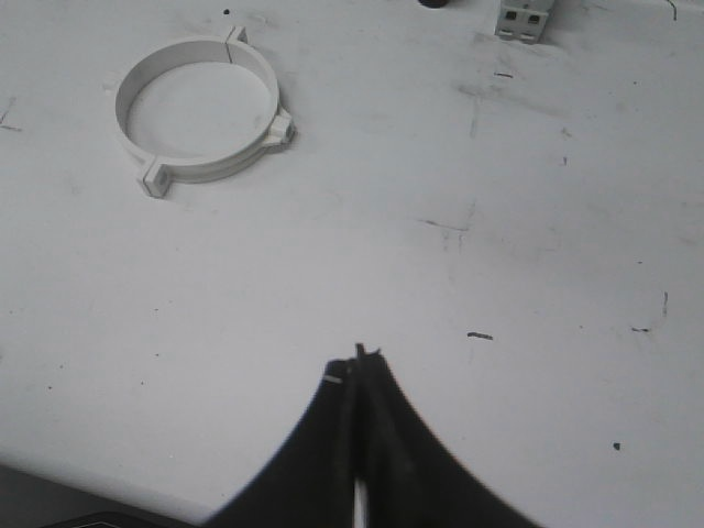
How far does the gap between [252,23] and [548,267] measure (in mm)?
310

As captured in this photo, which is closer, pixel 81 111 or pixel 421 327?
pixel 421 327

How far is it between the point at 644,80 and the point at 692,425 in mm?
262

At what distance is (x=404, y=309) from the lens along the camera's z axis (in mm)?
342

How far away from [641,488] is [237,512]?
0.999ft

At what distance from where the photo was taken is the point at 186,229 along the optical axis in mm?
369

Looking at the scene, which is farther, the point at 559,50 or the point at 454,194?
the point at 559,50

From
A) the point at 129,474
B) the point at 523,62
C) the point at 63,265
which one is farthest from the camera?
the point at 523,62

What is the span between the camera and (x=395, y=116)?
1.352 ft

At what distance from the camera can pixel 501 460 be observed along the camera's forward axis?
302 mm

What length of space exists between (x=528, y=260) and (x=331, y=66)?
21.7 cm

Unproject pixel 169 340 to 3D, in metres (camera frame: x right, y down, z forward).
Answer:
(-0.110, 0.055, 0.334)

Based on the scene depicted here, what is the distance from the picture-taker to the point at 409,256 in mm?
359

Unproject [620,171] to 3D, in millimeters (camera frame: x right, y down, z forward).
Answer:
(193, -57, 388)

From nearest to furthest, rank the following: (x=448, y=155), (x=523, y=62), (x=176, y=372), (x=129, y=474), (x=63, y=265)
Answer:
(x=129, y=474)
(x=176, y=372)
(x=63, y=265)
(x=448, y=155)
(x=523, y=62)

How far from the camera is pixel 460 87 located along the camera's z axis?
1.390 ft

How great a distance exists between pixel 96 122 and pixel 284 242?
7.01 inches

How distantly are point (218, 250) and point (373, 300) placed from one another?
0.358 ft

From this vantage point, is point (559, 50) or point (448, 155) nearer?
point (448, 155)

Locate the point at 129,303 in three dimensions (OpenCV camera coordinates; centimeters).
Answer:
(-13.9, 3.3, 34.5)

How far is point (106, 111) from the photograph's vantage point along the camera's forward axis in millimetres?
416

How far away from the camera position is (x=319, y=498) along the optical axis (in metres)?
0.066

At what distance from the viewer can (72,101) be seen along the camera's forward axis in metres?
0.419
